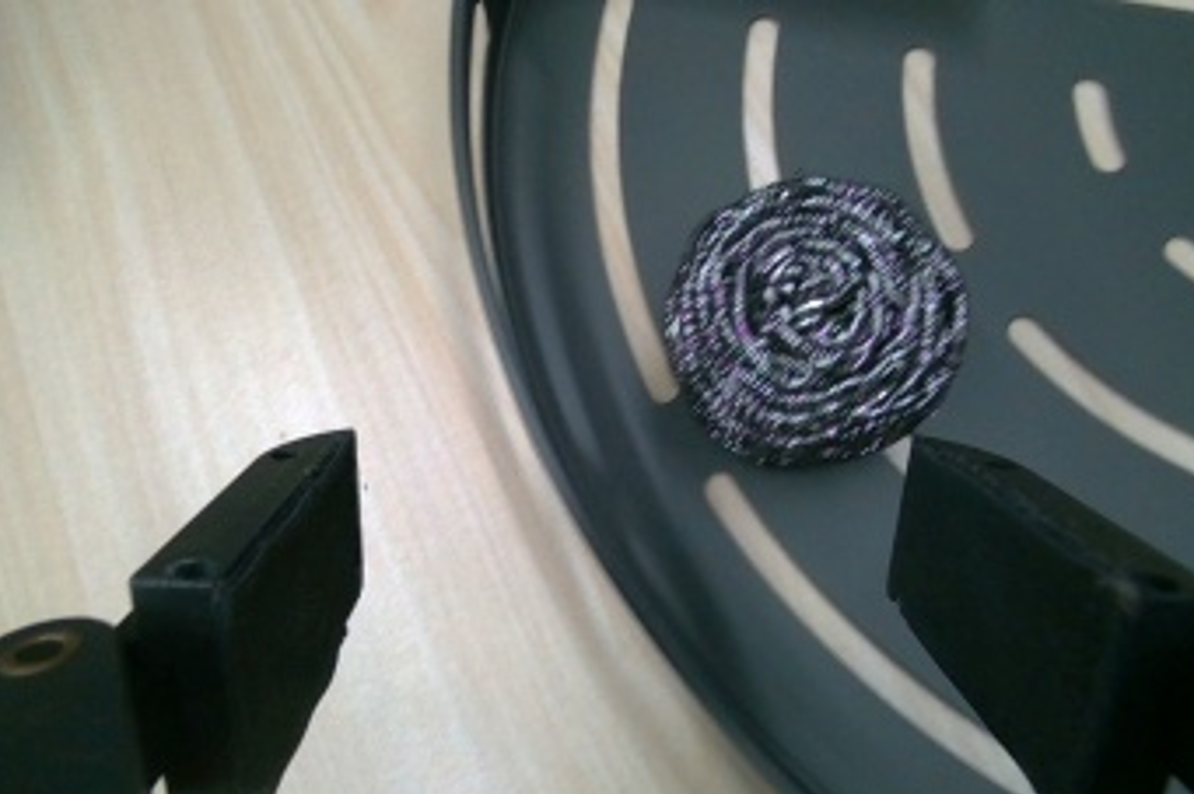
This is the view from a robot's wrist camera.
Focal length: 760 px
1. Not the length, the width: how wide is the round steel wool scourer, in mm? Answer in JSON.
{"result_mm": 57}
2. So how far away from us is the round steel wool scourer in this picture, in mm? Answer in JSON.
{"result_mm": 146}
